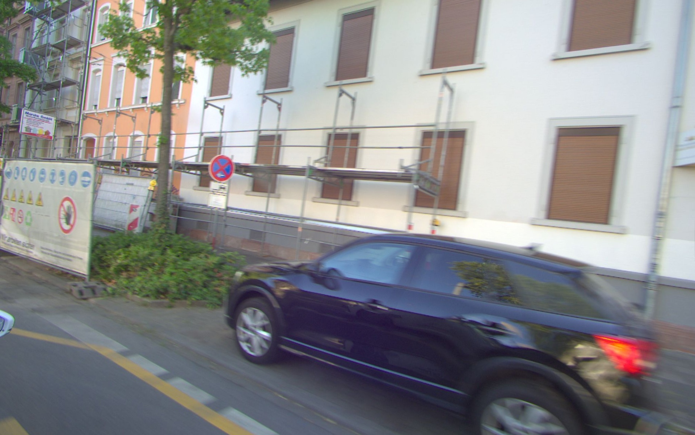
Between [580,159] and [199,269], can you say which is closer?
[199,269]

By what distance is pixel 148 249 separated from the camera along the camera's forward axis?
637 centimetres

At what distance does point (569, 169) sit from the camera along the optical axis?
6.97 meters

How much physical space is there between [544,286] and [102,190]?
568 inches

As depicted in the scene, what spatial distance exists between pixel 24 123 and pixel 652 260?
28505mm

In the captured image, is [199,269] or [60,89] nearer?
[199,269]

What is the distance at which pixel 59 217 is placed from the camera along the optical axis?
616cm

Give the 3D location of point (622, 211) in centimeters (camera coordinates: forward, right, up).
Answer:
(647, 495, 27)

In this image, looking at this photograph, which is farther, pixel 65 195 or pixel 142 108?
pixel 142 108

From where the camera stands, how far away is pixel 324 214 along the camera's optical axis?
394 inches

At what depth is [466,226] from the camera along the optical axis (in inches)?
313

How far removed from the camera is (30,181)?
21.8 ft

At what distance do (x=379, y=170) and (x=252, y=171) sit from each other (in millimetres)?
4500

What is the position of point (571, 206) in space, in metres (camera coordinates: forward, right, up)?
(6.91, 4.29, 0.38)

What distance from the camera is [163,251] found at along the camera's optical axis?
6.65m

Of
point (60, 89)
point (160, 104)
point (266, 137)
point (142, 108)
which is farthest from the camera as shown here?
point (60, 89)

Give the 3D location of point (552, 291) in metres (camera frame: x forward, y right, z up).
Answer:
(2.42, 1.38, -0.42)

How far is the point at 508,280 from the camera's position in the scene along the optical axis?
8.46 ft

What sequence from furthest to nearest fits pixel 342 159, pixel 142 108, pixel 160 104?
pixel 142 108, pixel 342 159, pixel 160 104

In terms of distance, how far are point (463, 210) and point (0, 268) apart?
9.11 m

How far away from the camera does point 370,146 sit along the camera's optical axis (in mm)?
9317

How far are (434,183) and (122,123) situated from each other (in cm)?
1550

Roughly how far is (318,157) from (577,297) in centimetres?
849
